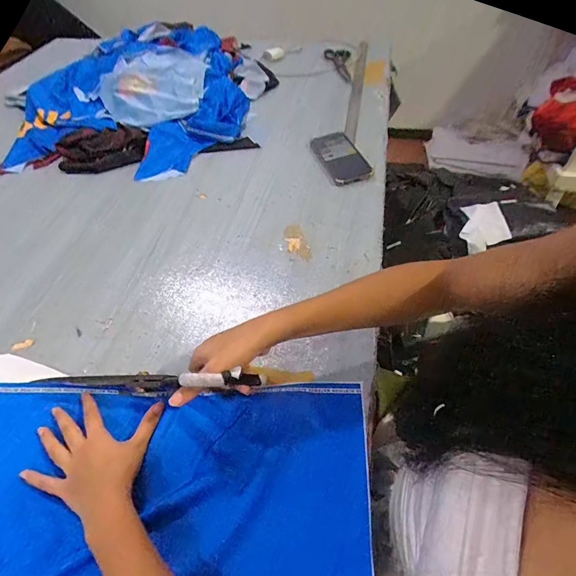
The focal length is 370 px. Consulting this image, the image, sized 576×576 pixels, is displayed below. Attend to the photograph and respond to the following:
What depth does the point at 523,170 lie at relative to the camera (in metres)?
1.579

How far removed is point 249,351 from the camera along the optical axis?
15.59 inches

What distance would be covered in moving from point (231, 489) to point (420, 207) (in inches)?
37.64

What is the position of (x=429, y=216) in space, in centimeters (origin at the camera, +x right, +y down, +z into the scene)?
(42.5, -21.6, 109.7)

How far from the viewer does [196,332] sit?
520mm

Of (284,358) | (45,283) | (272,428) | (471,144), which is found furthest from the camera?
(471,144)

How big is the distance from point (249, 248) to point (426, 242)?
0.663m

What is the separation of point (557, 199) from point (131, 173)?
4.396 ft

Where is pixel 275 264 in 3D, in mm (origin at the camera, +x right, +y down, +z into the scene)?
(-20, -39, 596)

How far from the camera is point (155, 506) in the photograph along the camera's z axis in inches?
14.65

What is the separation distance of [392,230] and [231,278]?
68.2 centimetres

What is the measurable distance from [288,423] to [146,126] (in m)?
0.770

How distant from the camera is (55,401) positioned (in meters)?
0.457

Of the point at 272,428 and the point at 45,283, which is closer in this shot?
the point at 272,428

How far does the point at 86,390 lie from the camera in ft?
1.512

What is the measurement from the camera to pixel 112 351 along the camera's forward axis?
1.662ft

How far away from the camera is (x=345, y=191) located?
27.62 inches

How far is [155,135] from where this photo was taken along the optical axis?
850 mm

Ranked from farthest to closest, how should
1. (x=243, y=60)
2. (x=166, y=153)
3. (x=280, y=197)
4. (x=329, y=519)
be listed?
(x=243, y=60)
(x=166, y=153)
(x=280, y=197)
(x=329, y=519)

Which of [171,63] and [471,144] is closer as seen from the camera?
[171,63]

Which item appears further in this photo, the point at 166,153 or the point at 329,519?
the point at 166,153

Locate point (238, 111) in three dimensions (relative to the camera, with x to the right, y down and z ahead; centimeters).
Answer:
(-12.6, -45.0, 93.4)

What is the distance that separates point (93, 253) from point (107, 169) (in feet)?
0.847
